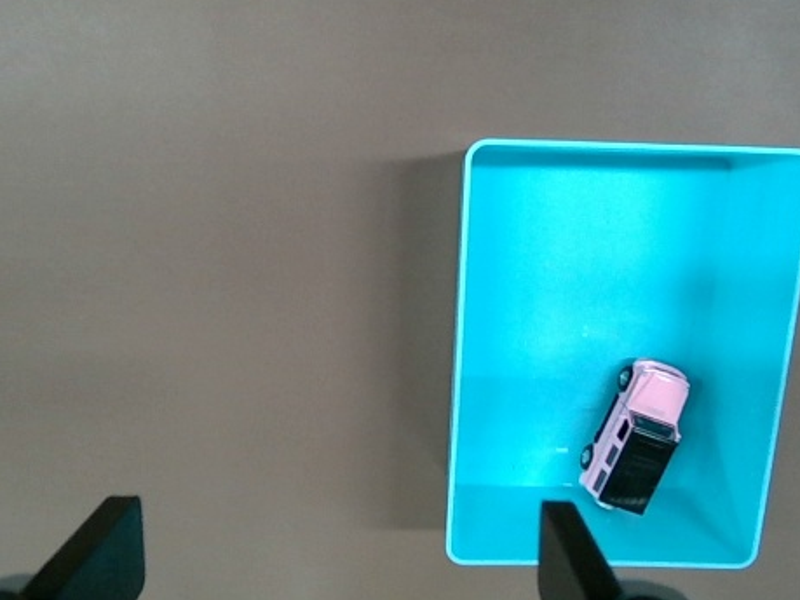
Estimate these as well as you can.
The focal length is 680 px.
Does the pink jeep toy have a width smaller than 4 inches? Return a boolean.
true
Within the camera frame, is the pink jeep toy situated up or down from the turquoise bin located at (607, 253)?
down
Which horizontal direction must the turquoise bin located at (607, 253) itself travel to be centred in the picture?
left
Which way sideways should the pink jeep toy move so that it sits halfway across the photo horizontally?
left
